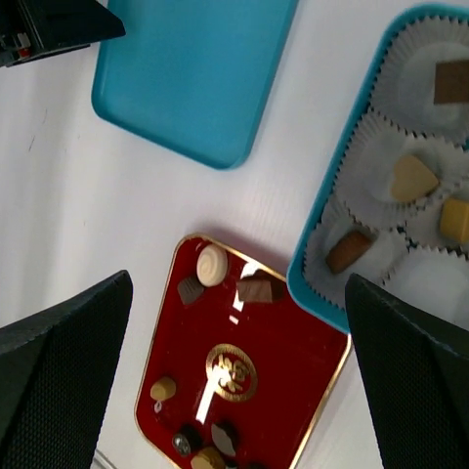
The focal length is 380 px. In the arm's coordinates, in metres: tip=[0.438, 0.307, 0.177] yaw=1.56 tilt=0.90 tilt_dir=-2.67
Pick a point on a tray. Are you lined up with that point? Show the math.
Tray: at (294, 356)
Going straight down, the gripper lands at: (338, 242)
Gap right in the picture ≈ -0.040 m
Gap up in the picture ≈ -0.100 m
Picture right, in the arm's axes = (cos(yaw), sin(yaw)) = (cos(1.56), sin(1.56)) = (0.011, 1.000)
Picture up, in the arm's axes = (-sin(yaw), cos(yaw)) = (-1.000, 0.011)
Move = gap right · picture right + gap up · picture up = -0.040 · (0.011, 1.000) + (-0.100) · (-1.000, 0.011) = (0.100, -0.041) m
Target = tip + move = (0.438, 0.307) + (0.100, -0.041) = (0.538, 0.266) m
Length of the move = √(0.100² + (-0.041)²) = 0.108 m
Lined up (within 0.02 m)? 0.108 ≥ 0.02, so no
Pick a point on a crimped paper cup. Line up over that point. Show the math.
Crimped paper cup: at (378, 144)
Going straight down, the gripper lands at: (338, 242)
Gap right in the picture ≈ 0.023 m
Gap up in the picture ≈ 0.066 m
Picture right, in the arm's axes = (cos(yaw), sin(yaw)) = (cos(1.56), sin(1.56)) = (0.011, 1.000)
Picture up, in the arm's axes = (-sin(yaw), cos(yaw)) = (-1.000, 0.011)
Move = gap right · picture right + gap up · picture up = 0.023 · (0.011, 1.000) + 0.066 · (-1.000, 0.011) = (-0.066, 0.024) m
Target = tip + move = (0.438, 0.307) + (-0.066, 0.024) = (0.372, 0.331) m
Length of the move = √((-0.066)² + 0.024²) = 0.070 m
Lined up before moving (within 0.02 m)? 0.070 ≥ 0.02, so no
